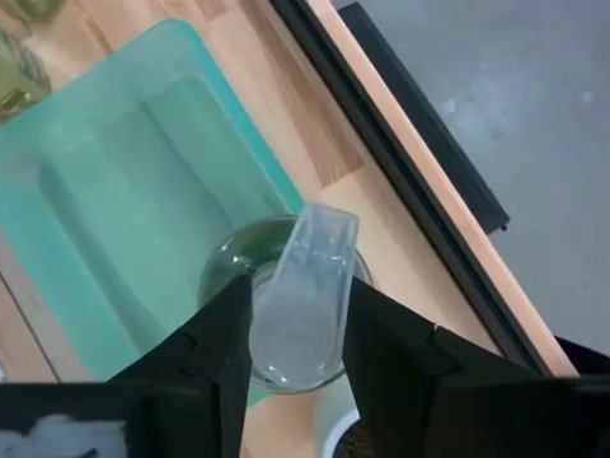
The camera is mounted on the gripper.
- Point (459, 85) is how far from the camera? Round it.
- 114 centimeters
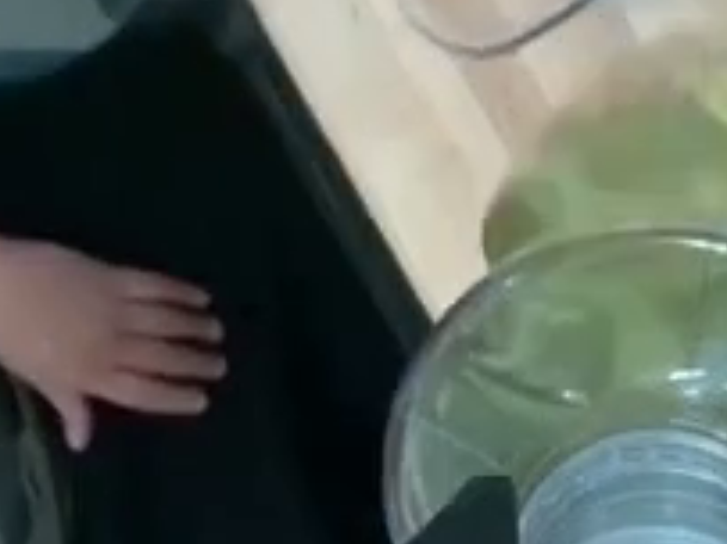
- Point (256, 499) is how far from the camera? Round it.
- 81 centimeters
